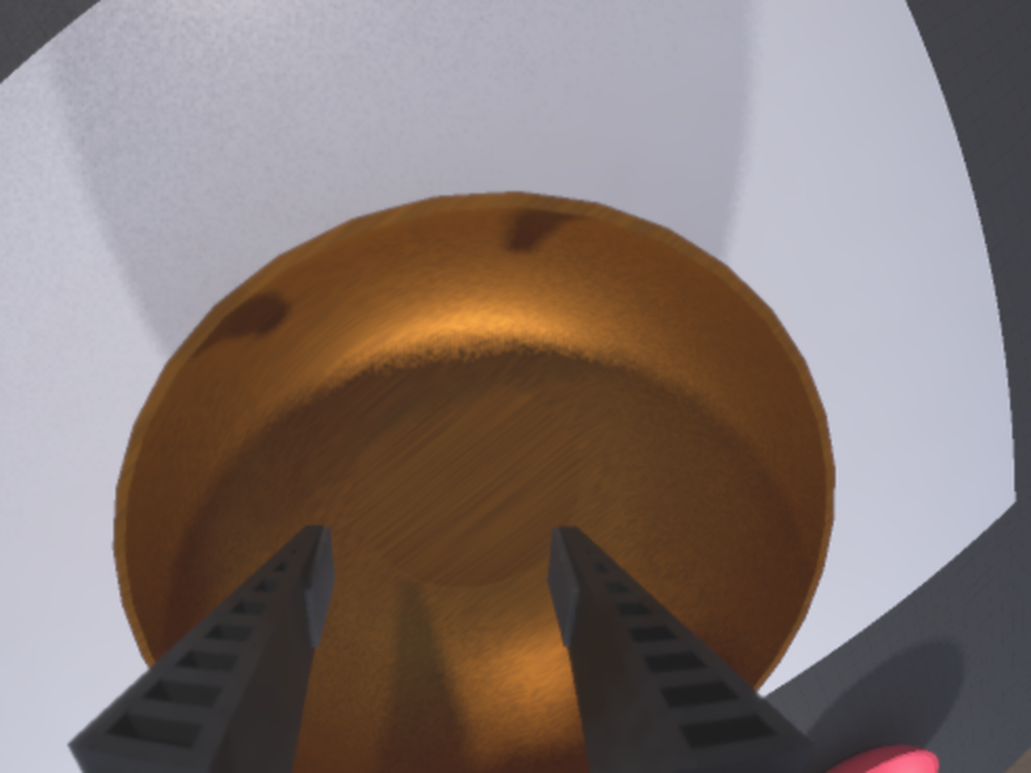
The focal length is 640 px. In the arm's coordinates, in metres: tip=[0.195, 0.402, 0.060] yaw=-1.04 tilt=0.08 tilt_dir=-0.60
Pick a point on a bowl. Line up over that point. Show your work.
Bowl: pixel (467, 473)
Where the gripper would land: (427, 462)
Error right in the image ≈ 0.012 m
Error up in the image ≈ -0.003 m
Image right, in the arm's axes = (cos(yaw), sin(yaw)) = (cos(-1.04), sin(-1.04)) = (0.506, -0.862)
Image up, in the arm's axes = (-sin(yaw), cos(yaw)) = (0.862, 0.506)
Move = error right × image right + error up × image up = 0.012 × (0.506, -0.862) + (-0.003) × (0.862, 0.506) = (0.003, -0.012) m
New position = tip + move = (0.195, 0.402) + (0.003, -0.012) = (0.198, 0.390) m
Distance to move = √(0.003² + (-0.012)²) = 0.012 m
Lined up to begin with (within 0.02 m)? 0.012 < 0.02, so yes
